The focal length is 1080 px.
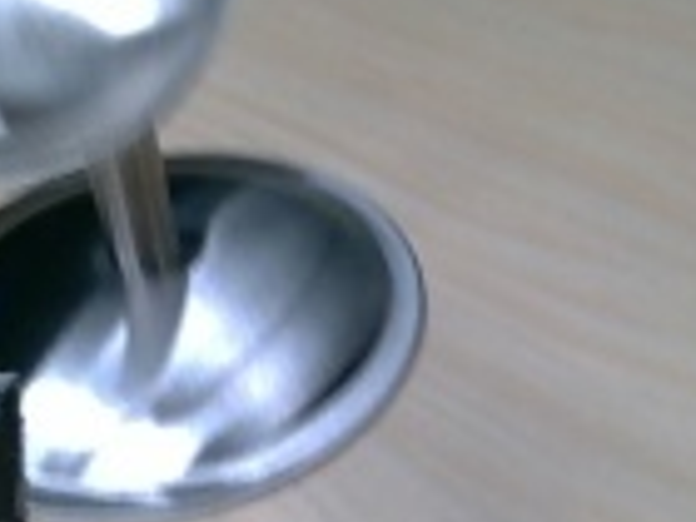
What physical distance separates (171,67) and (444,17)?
0.232 meters

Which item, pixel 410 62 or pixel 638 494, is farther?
pixel 410 62

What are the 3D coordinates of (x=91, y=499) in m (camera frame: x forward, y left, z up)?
(0.245, 0.060, -0.056)

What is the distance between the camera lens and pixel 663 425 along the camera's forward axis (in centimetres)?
25.9

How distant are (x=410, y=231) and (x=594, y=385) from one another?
7.8cm

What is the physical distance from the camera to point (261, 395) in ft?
0.872

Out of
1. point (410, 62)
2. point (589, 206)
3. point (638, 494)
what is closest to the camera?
point (638, 494)

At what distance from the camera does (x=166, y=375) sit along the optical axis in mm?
271

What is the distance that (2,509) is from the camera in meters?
0.085

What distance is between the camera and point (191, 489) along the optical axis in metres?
0.246

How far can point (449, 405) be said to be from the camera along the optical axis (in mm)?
267

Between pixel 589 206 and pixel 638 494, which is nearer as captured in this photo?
pixel 638 494

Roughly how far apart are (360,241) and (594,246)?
0.220ft

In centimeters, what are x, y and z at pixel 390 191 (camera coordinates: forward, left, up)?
(33.8, -1.3, 2.1)

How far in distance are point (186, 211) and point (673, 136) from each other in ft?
0.520

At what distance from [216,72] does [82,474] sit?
0.627 ft

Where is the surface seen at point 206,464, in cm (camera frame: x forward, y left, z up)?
(25.1, 3.4, -4.8)

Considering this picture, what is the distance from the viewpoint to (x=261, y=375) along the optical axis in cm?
27.1

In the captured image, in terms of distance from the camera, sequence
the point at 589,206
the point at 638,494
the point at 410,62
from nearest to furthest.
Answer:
the point at 638,494
the point at 589,206
the point at 410,62

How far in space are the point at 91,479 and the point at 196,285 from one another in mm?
65

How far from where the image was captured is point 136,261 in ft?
0.932

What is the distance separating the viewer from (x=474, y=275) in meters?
0.306
